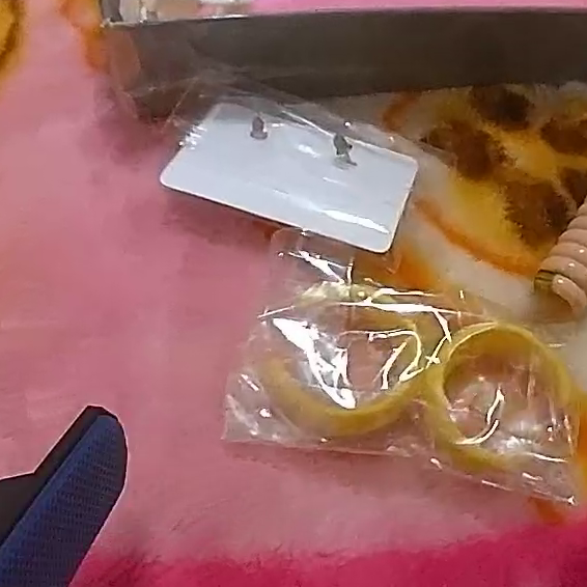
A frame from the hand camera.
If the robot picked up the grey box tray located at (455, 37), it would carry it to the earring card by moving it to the left in the frame.
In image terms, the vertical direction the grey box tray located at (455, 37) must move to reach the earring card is down.
